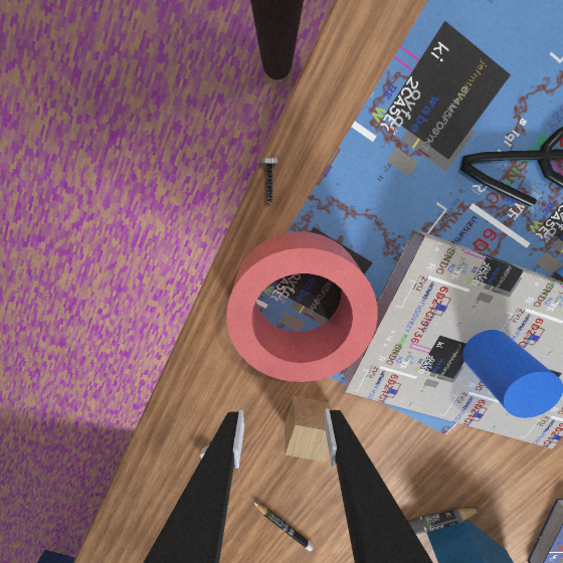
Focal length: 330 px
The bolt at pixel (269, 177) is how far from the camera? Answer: 250 millimeters or so.
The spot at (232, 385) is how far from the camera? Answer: 331 millimeters or so.
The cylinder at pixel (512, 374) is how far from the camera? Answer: 237 millimeters or so.
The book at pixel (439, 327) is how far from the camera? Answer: 281 millimeters or so.
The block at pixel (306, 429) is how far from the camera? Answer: 303 millimeters or so.
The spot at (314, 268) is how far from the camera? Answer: 234 millimeters or so.
